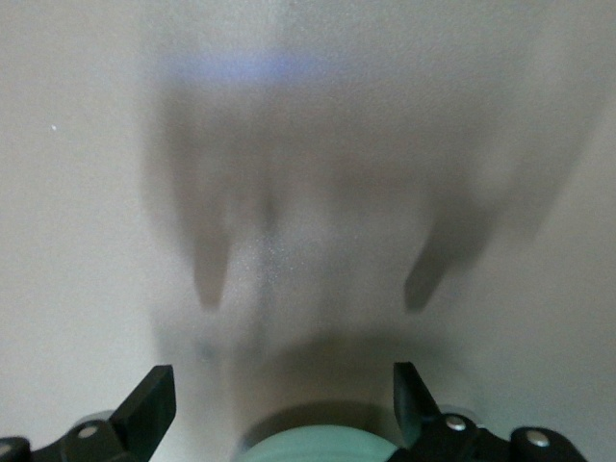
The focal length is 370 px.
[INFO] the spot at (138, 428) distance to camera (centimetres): 11.7
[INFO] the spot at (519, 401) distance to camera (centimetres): 18.9
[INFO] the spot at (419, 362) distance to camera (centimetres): 17.8
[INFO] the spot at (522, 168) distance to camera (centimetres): 13.3
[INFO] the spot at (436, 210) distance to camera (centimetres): 14.1
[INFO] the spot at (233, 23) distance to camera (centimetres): 11.5
